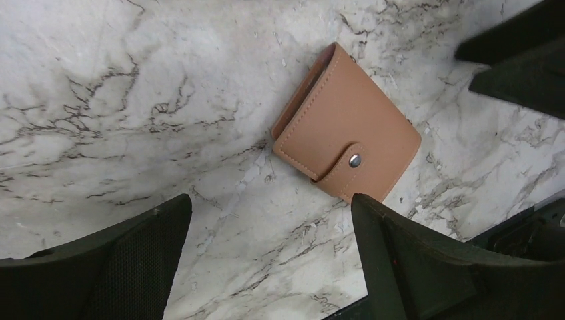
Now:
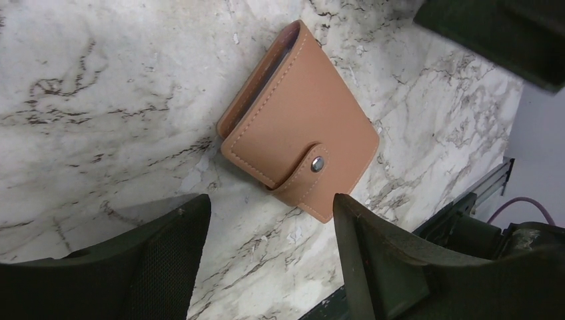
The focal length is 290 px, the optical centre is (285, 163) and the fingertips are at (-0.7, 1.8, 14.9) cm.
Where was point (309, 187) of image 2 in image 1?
[348, 181]
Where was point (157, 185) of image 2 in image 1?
[227, 175]
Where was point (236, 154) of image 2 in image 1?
[284, 152]
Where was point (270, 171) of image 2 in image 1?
[313, 166]
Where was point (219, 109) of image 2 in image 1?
[272, 117]
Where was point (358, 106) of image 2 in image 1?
[396, 109]
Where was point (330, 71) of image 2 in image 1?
[365, 81]
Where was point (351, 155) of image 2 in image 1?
[391, 153]
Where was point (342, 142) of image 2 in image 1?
[380, 141]
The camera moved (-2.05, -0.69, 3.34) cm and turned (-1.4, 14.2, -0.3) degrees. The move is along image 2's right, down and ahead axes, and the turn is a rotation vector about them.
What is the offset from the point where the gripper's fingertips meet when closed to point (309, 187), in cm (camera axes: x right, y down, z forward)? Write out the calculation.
In image 1: (348, 181)
Lens distortion: small
With the camera's turn undone = (348, 181) rotated by (1.4, -14.2, 0.3) degrees = (275, 174)
Shift in x = 275 − 309 = -34 px
Pixels from centre = 275 − 285 = -10 px
Depth = (focal length × move right − pixels from centre × move ahead) / shift = (290 × (-2.05) − (-10) × 3.34) / (-34) = (-594.5 − (-33.4)) / (-34) = -561.1 / (-34) = 16.5 cm
Right of the camera = (x − centre x) × depth / focal length = (309 − 285) × 16.5 / 290 = 1.4 cm
Down from the camera = (y − centre y) × depth / focal length = (187 − 163) × 16.5 / 290 = 1.4 cm
Offset = (right, down, depth) − fingertips = (1.4, 1.4, 16.5) − (-0.7, 1.8, 14.9) = (2.1, -0.4, 1.6) cm
Is that point where the fingertips would close? maybe
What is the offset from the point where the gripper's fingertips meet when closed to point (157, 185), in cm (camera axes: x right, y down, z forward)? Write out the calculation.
In image 1: (227, 175)
Lens distortion: small
With the camera's turn undone = (227, 175) rotated by (1.4, -14.2, 0.3) degrees = (147, 168)
Shift in y = 168 − 185 = -17 px
Pixels from centre = 168 − 163 = 5 px
Depth = (focal length × move down − pixels from centre × move ahead) / shift = (290 × (-0.69) − 5 × 3.34) / (-17) = (-200.1 − 16.7) / (-17) = -216.8 / (-17) = 12.8 cm
Right of the camera = (x − centre x) × depth / focal length = (157 − 285) × 12.8 / 290 = -5.6 cm
Down from the camera = (y − centre y) × depth / focal length = (185 − 163) × 12.8 / 290 = 1.0 cm
Offset = (right, down, depth) − fingertips = (-5.6, 1.0, 12.8) − (-0.7, 1.8, 14.9) = (-4.9, -0.8, -2.1) cm
Is that point where the fingertips would close? no
